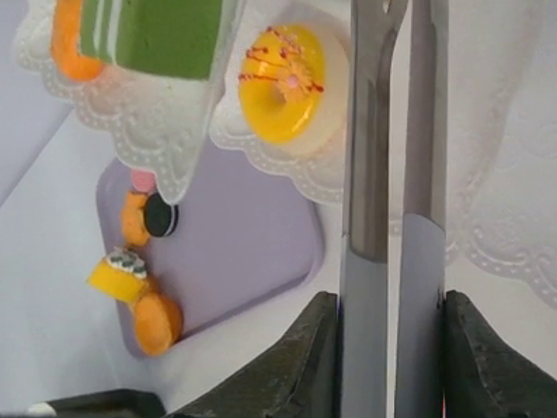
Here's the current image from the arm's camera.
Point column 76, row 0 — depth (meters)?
around 0.225m
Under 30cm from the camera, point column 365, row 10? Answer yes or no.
yes
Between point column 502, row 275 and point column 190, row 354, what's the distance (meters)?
around 0.356m
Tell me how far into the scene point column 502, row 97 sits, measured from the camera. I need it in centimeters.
around 24.6cm
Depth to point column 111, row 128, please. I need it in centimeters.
around 22.7cm
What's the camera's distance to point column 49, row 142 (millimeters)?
around 857mm
